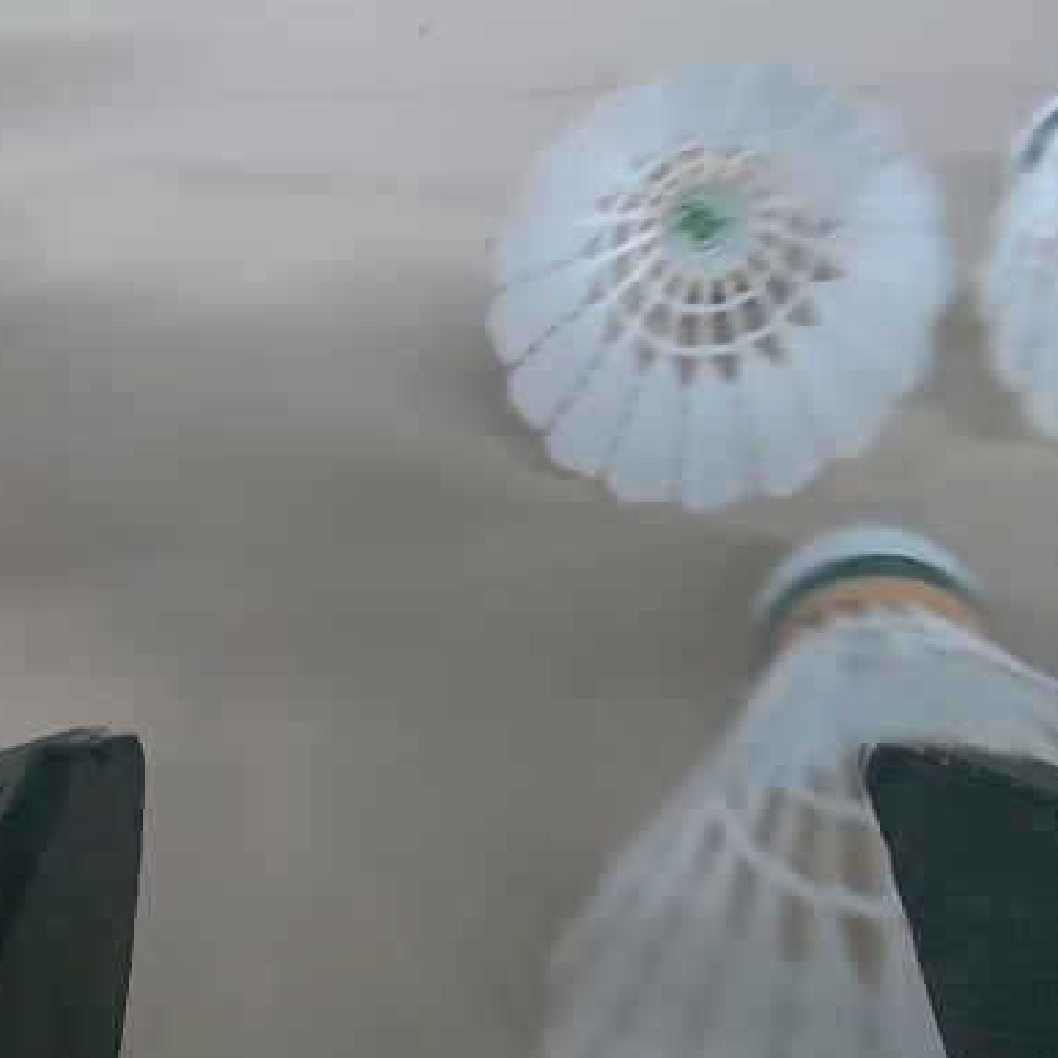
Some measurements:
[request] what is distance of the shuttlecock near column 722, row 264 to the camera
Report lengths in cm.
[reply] 19.1 centimetres
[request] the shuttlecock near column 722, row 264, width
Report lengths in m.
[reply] 0.080 metres
